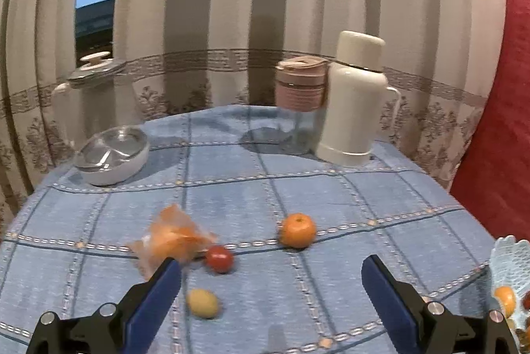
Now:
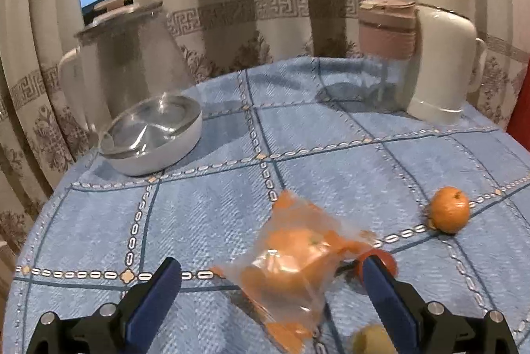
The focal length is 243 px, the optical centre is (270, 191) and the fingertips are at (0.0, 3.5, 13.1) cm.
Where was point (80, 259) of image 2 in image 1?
[52, 232]
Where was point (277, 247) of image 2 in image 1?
[153, 232]
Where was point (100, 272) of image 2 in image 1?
[64, 241]
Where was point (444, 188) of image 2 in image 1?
[293, 214]
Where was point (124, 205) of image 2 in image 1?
[86, 204]
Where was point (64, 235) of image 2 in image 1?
[43, 217]
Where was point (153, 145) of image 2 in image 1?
[113, 164]
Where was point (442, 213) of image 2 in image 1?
[284, 232]
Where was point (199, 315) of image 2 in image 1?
[115, 270]
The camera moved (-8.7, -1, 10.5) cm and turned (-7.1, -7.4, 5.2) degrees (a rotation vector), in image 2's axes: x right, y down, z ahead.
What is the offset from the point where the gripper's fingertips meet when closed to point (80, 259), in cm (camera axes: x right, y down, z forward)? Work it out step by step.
Match in image 1: (52, 232)
Lens distortion: too large to triangulate
Depth ≈ 15.9 cm
Right of the camera ≈ -16.8 cm
Down from the camera ≈ 6.0 cm
Offset = (right, down, depth) - fingertips = (-16.8, 6.0, 15.9) - (0.0, 3.5, 13.1) = (-16.8, 2.5, 2.8) cm
Between the fingers? no
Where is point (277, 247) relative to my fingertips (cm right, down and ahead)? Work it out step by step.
Match in image 1: (153, 232)
Lens distortion: too large to triangulate
Depth ≈ 12.9 cm
Right of the camera = (x - centre x) · depth / focal length = (277 - 270) · 12.9 / 243 = 0.4 cm
Down from the camera = (y - centre y) · depth / focal length = (247 - 191) · 12.9 / 243 = 3.0 cm
Offset = (right, down, depth) - fingertips = (0.4, 3.0, 12.9) - (0.0, 3.5, 13.1) = (0.4, -0.5, -0.2) cm
Between the fingers? yes
